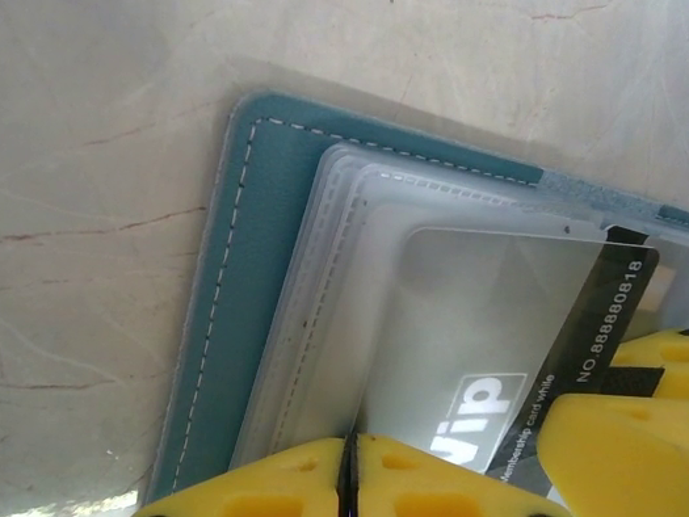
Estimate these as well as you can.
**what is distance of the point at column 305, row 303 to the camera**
Its depth is about 0.075 metres.

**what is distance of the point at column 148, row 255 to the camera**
Its depth is about 0.071 metres.

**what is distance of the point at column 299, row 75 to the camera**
Its depth is about 0.071 metres.

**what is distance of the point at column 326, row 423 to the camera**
Its depth is about 0.085 metres.

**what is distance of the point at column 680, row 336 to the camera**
Its depth is about 0.119 metres.

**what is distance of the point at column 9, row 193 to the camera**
Its depth is about 0.061 metres.

